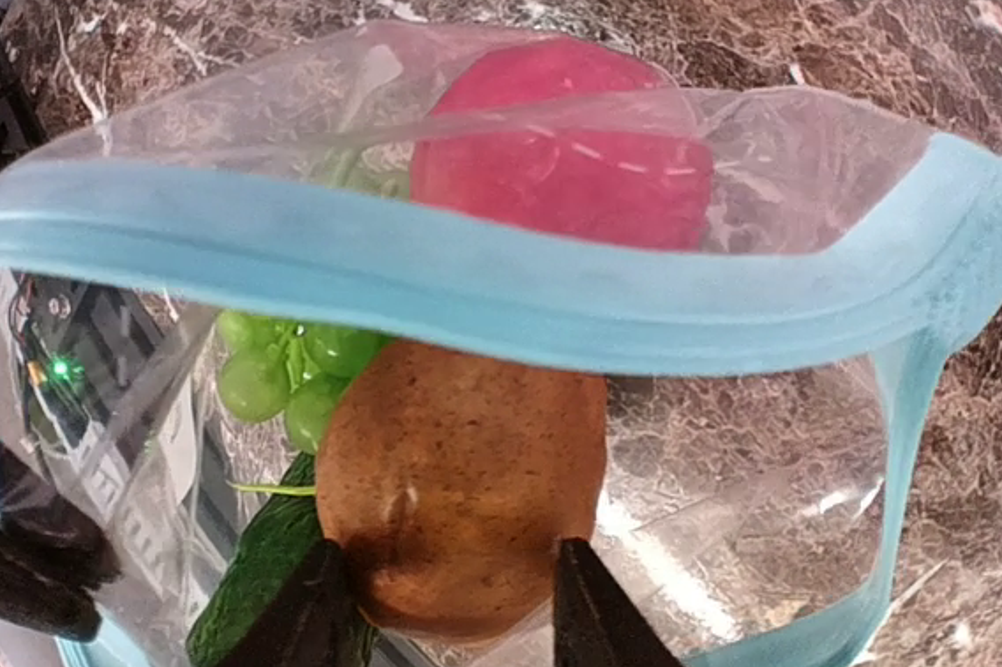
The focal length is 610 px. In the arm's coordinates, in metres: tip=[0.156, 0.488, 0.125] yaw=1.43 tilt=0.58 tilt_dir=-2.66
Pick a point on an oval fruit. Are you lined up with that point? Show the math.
Oval fruit: at (459, 461)
Going straight down, the gripper lands at: (452, 567)
Offset right in the image ~ 0.001 m
Offset up in the image ~ 0.020 m
Image right, in the arm's axes = (cos(yaw), sin(yaw)) = (cos(1.43), sin(1.43)) = (0.140, 0.990)
Image up, in the arm's axes = (-sin(yaw), cos(yaw)) = (-0.990, 0.140)
Move = offset right * image right + offset up * image up = 0.001 * (0.140, 0.990) + 0.020 * (-0.990, 0.140) = (-0.020, 0.004) m
Target = tip + move = (0.156, 0.488) + (-0.020, 0.004) = (0.136, 0.492) m
Length of the move = sqrt((-0.020)**2 + 0.004**2) = 0.02040 m
Lined up (within 0.02 m)? 0.02040 >= 0.02, so no
